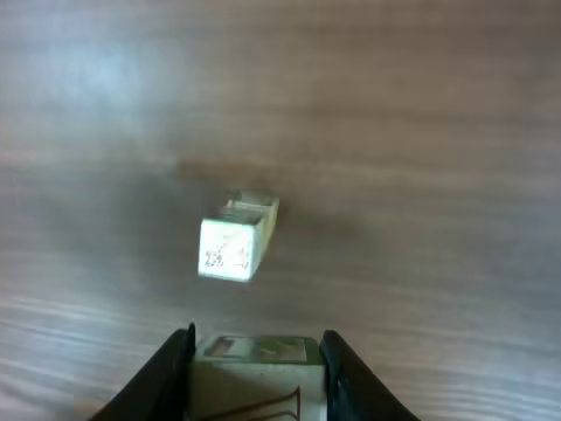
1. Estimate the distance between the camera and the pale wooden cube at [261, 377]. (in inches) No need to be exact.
~3 in
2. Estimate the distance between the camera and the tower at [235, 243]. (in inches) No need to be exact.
~8 in
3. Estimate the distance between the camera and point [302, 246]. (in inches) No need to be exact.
~13 in
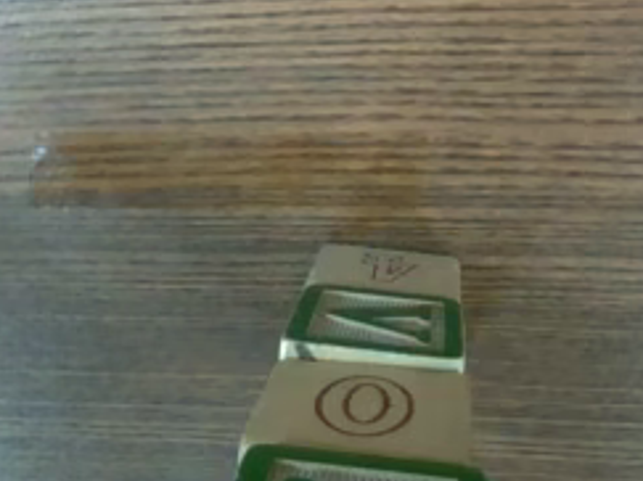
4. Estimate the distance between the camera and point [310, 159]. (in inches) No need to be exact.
~8 in
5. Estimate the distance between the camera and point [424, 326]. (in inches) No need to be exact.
~6 in
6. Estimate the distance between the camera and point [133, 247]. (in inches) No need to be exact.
~8 in
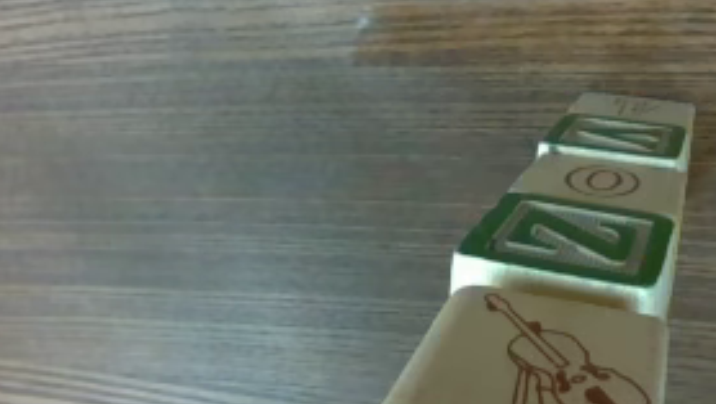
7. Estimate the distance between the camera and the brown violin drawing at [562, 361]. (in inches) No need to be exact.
~4 in
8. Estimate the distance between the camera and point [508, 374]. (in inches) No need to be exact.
~4 in
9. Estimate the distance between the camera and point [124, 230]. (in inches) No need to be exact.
~12 in
